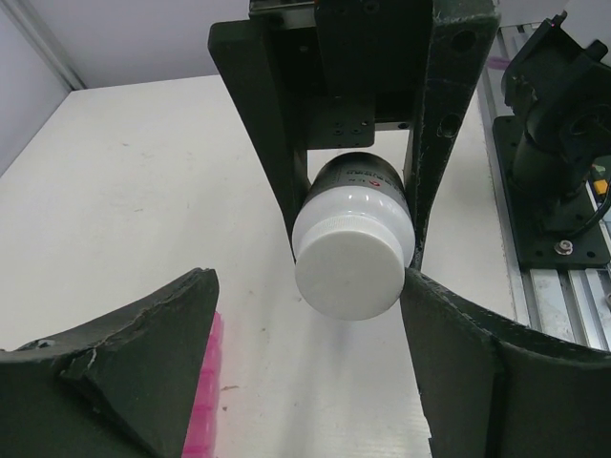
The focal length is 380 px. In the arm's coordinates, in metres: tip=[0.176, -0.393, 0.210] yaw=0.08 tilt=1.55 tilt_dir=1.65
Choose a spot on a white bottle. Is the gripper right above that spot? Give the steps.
White bottle: at (353, 231)
Where the gripper would land: (356, 401)
Error right in the picture ~ 0.022 m
Error up in the picture ~ 0.001 m
Picture right, in the arm's axes = (cos(yaw), sin(yaw)) = (cos(0.08), sin(0.08)) = (0.997, 0.080)
Picture up, in the arm's axes = (-sin(yaw), cos(yaw)) = (-0.080, 0.997)
Move = error right * picture right + error up * picture up = 0.022 * (0.997, 0.080) + 0.001 * (-0.080, 0.997) = (0.022, 0.003) m
New position = tip + move = (0.176, -0.393) + (0.022, 0.003) = (0.198, -0.390) m
Length of the move = sqrt(0.022**2 + 0.003**2) = 0.022 m
Lined up (within 0.02 m)? 0.022 >= 0.02, so no
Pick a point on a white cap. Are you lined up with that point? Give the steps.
White cap: at (350, 262)
Where the gripper would land: (356, 401)
Error right in the picture ~ 0.019 m
Error up in the picture ~ -0.005 m (measured parallel to the ground, though from here the point appears above the landing spot)
Picture right, in the arm's axes = (cos(yaw), sin(yaw)) = (cos(0.08), sin(0.08)) = (0.997, 0.080)
Picture up, in the arm's axes = (-sin(yaw), cos(yaw)) = (-0.080, 0.997)
Move = error right * picture right + error up * picture up = 0.019 * (0.997, 0.080) + (-0.005) * (-0.080, 0.997) = (0.019, -0.003) m
New position = tip + move = (0.176, -0.393) + (0.019, -0.003) = (0.195, -0.396) m
Length of the move = sqrt(0.019**2 + (-0.003)**2) = 0.019 m
Lined up (within 0.02 m)? 0.019 < 0.02, so yes
